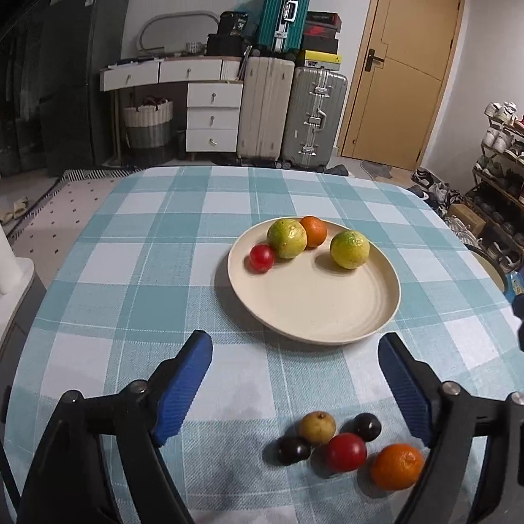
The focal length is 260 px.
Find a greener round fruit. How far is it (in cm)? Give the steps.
Location: (286, 235)
Edge pixels: (275, 221), (299, 253)
Size in the image = sqrt((299 - 275)^2 + (253 - 221)^2) = 40 px
Real size: about 4.6 cm
Depth = focal length * real size / size in the image = 260 * 4.6 / 40 = 29.9 cm
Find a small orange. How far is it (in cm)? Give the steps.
Location: (317, 231)
Edge pixels: (310, 216), (319, 245)
Size in the image = sqrt((319 - 310)^2 + (245 - 216)^2) = 30 px
Real size: about 4.0 cm
Depth = focal length * real size / size in the image = 260 * 4.0 / 30 = 34.7 cm
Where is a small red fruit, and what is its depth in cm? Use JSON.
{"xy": [347, 450], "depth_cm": 14.6}
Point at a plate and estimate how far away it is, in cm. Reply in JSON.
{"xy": [310, 300], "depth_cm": 28.2}
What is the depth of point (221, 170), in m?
0.506
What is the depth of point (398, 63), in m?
1.646
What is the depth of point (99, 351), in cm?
18.4
